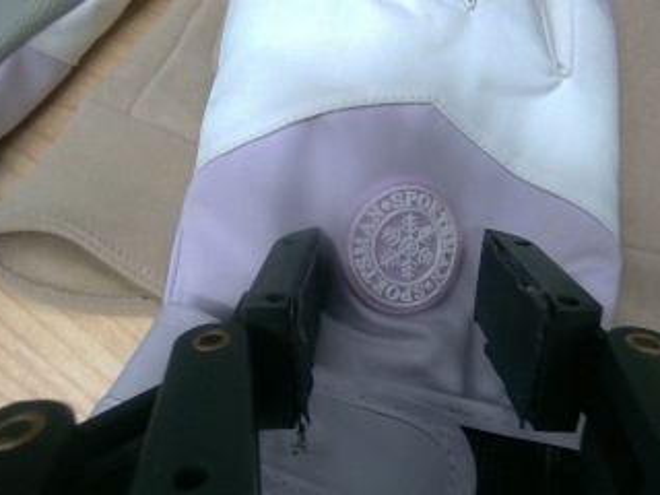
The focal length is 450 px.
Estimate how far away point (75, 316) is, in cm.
12.7
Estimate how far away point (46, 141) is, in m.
0.150
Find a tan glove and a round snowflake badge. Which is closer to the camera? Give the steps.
Tan glove: at (75, 194), depth ≈ 13.6 cm
Round snowflake badge: at (405, 248), depth ≈ 9.2 cm
Comparison: 9.2 < 13.6
Closer to the camera: round snowflake badge
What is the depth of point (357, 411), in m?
0.083
